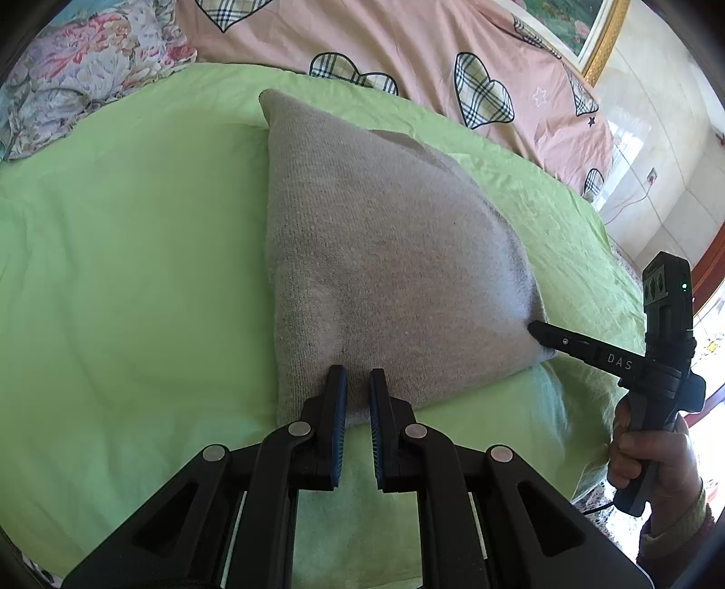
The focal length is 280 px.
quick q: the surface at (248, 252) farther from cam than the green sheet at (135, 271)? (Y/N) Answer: Y
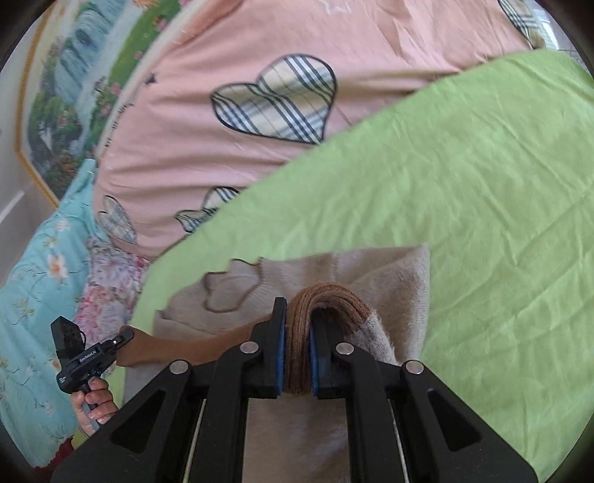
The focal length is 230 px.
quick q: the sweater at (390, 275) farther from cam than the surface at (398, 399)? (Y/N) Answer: Y
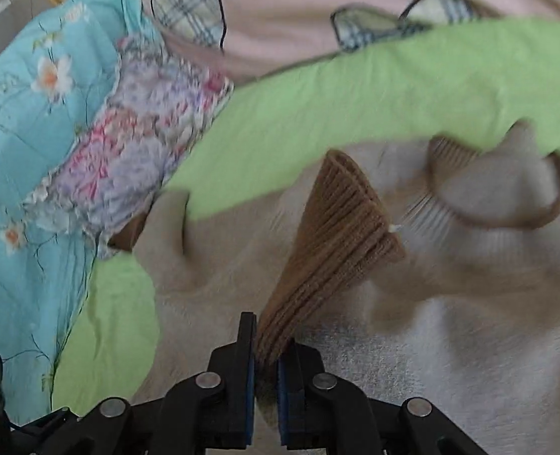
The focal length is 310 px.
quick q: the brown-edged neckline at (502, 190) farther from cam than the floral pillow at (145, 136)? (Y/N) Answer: N
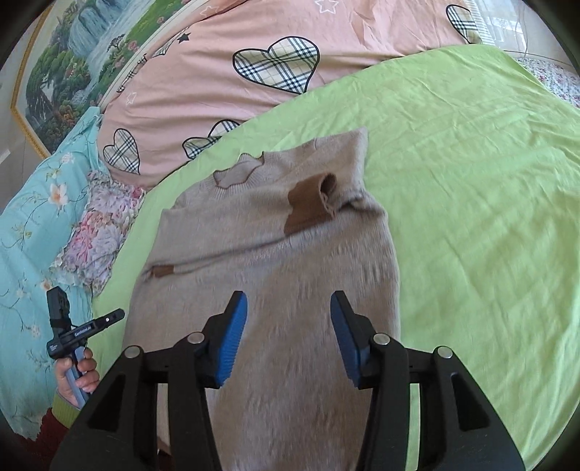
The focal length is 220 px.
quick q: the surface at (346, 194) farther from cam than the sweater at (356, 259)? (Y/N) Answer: Y
